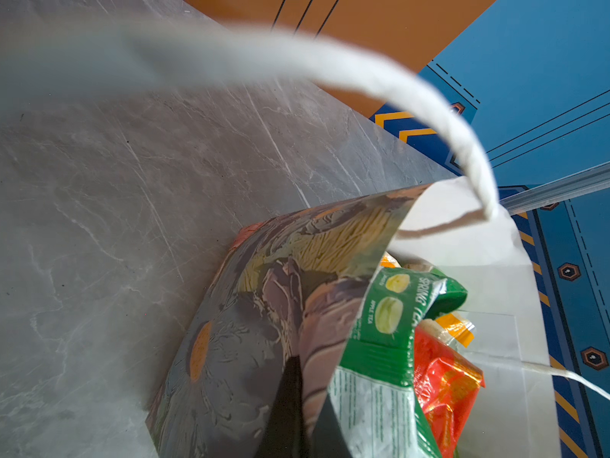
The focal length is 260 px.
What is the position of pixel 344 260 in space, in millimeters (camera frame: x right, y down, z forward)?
(14, 10, 91)

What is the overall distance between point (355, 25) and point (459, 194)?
43.7 cm

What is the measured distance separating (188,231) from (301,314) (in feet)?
0.884

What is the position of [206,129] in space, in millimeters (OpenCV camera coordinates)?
(-144, -136, 372)

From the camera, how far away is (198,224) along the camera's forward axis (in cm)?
32.9

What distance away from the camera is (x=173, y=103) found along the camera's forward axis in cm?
35.7

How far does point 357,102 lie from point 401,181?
0.193m

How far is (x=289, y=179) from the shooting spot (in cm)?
42.4

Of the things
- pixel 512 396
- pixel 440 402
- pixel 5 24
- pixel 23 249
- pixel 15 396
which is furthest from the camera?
pixel 5 24

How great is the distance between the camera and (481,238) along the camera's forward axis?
0.174m

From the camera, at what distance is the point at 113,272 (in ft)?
0.891

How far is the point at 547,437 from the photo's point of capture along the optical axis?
169 millimetres

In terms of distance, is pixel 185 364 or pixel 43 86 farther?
pixel 43 86

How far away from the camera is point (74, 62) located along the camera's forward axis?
12.09 inches

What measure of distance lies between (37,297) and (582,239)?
119.6cm

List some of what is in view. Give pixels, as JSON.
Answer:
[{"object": "green-white packet", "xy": [382, 357]}]

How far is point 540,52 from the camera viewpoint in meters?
0.463
